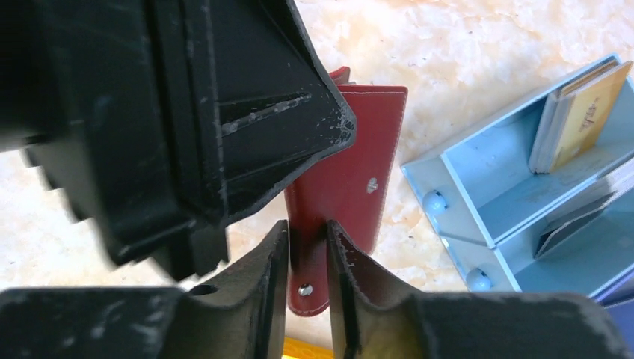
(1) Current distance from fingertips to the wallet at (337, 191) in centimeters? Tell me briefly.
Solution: Estimated at 2.1 cm.
